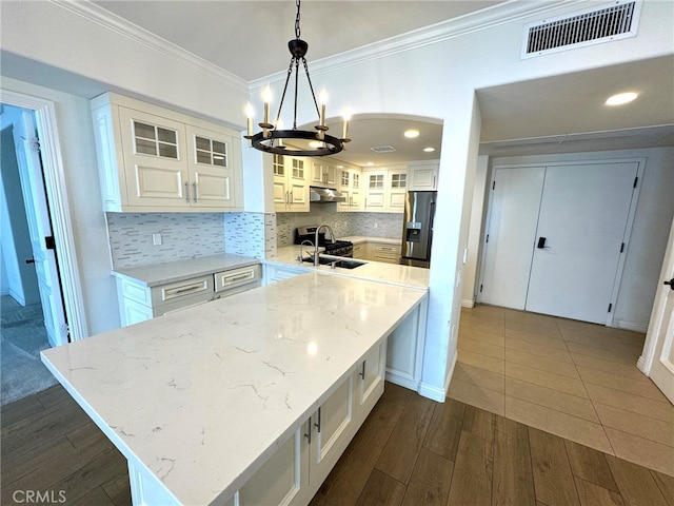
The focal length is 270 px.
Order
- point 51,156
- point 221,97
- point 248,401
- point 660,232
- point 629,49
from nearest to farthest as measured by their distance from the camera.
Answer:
point 248,401 < point 629,49 < point 51,156 < point 221,97 < point 660,232

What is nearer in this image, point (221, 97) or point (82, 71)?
point (82, 71)

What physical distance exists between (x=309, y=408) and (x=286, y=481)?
578 millimetres

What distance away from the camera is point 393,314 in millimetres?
1535

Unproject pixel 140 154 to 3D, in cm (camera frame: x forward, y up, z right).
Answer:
(212, 78, -155)

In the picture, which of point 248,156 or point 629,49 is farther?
point 248,156

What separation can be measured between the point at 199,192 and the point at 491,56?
8.19 ft

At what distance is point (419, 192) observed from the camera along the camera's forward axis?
4.60 m

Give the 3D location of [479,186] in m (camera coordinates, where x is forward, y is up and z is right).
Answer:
(3.87, 0.96, 2.05)

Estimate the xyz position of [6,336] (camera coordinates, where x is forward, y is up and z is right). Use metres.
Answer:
(2.83, -0.88, -3.46)

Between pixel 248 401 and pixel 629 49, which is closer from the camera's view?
pixel 248 401

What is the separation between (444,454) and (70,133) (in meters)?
3.52

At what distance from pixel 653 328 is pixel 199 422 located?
148 inches

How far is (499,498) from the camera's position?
1.43m

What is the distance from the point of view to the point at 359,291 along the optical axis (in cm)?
195

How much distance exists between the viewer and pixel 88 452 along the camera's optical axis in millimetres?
1629

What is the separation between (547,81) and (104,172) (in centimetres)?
317

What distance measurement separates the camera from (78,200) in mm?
2150

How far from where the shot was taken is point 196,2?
5.16 ft

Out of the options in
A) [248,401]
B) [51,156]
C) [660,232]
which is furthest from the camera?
[660,232]

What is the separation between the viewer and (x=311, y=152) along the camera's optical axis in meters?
1.52

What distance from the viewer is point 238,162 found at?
2889mm

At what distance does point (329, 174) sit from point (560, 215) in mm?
3420
